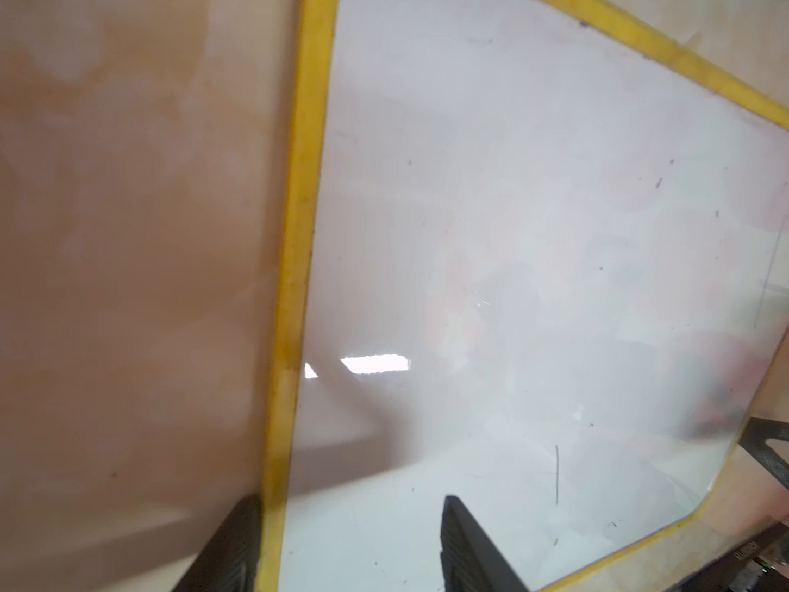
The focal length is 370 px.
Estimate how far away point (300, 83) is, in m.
0.065
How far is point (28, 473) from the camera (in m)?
0.068
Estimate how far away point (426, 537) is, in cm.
12.5
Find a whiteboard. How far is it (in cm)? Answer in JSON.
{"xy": [574, 230], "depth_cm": 10.4}
